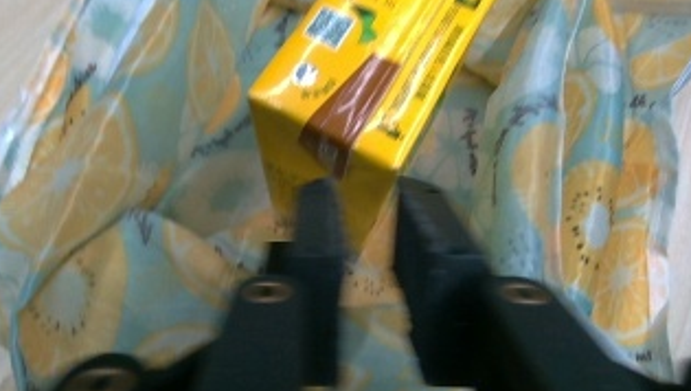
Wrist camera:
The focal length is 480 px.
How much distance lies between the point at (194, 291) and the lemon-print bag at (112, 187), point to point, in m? 0.043
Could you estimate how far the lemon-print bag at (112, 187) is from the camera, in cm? 13.3
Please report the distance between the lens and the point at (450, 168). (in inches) 8.8
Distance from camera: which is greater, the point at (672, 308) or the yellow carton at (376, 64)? point at (672, 308)
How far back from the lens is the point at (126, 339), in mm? 121
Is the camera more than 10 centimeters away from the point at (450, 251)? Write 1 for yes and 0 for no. 0
